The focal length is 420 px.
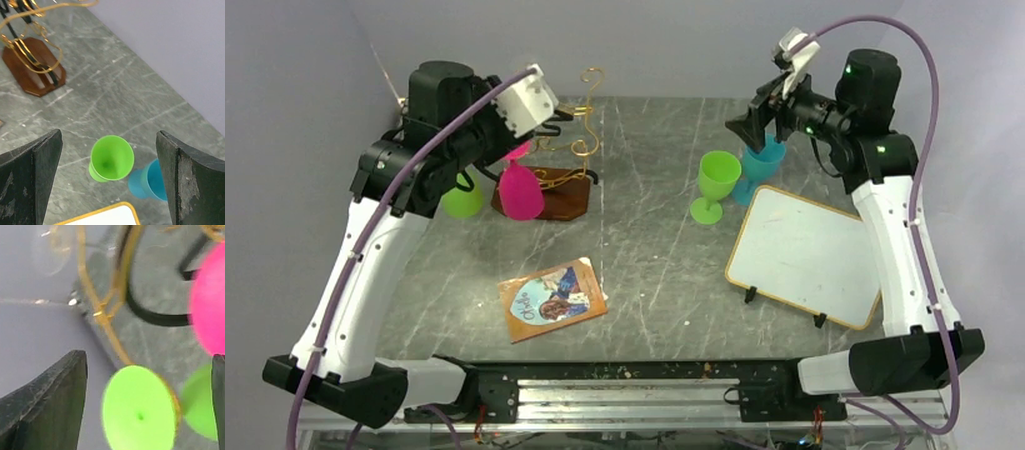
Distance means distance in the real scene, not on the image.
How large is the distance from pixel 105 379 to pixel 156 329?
0.142 m

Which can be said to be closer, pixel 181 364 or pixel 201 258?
pixel 201 258

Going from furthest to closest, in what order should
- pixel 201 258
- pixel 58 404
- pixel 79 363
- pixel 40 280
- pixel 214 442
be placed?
pixel 40 280
pixel 214 442
pixel 201 258
pixel 79 363
pixel 58 404

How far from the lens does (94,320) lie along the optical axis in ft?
2.496

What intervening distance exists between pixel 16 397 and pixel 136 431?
0.216 meters

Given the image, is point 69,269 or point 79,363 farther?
point 69,269

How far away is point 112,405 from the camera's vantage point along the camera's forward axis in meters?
0.325

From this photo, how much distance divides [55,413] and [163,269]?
0.548m

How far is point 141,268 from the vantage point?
0.666 m

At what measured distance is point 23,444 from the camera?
0.081m

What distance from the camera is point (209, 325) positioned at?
24.1 cm

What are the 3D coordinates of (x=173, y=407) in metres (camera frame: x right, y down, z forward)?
(0.042, 0.047, 0.281)

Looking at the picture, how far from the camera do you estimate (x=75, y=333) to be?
77.4cm

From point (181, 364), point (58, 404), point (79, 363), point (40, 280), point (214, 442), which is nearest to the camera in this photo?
point (58, 404)

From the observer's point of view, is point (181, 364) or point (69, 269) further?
point (69, 269)

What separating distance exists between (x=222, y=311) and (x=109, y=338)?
0.483 meters

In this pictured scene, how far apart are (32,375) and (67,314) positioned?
0.187 metres

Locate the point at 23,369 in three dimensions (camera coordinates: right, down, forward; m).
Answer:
(-0.133, 0.047, 0.647)

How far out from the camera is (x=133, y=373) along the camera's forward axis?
1.006ft

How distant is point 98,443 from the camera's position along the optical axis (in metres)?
0.620

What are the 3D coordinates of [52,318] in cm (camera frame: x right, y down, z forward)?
(-10.8, -3.6, 77.0)

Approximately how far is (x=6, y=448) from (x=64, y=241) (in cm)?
34.3

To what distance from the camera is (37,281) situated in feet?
2.446
